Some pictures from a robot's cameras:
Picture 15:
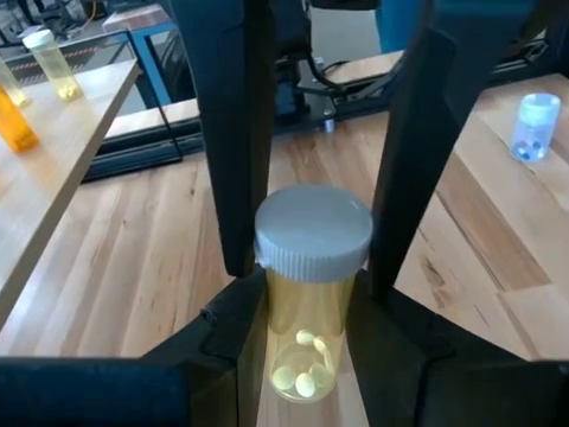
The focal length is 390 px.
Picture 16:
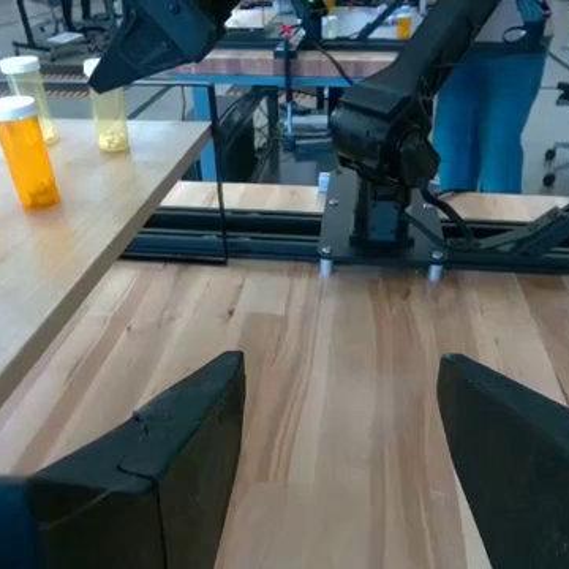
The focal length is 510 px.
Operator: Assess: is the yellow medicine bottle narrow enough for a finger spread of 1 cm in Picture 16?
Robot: no
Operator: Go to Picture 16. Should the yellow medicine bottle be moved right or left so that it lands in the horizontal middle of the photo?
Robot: right
